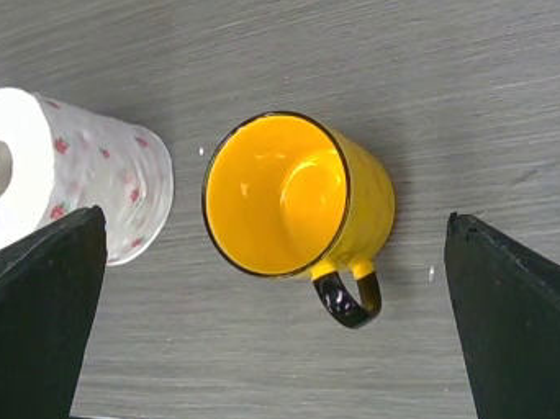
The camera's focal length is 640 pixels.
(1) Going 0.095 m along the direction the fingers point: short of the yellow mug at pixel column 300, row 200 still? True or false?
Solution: True.
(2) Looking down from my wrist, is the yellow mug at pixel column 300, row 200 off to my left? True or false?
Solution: False.
